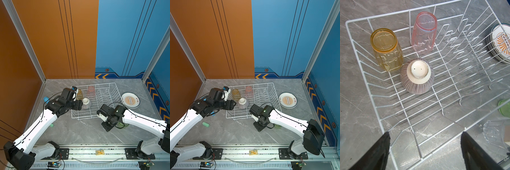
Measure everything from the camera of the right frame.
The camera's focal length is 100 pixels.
With the gripper opened to 9 centimeters, will the pink tumbler near (424, 32) fit between the fingers?
a) Yes b) No
a)
At what distance from the camera does the striped bowl near (417, 76) appear?
a) 54.1 centimeters b) 26.1 centimeters c) 112.2 centimeters d) 232.5 centimeters
b)
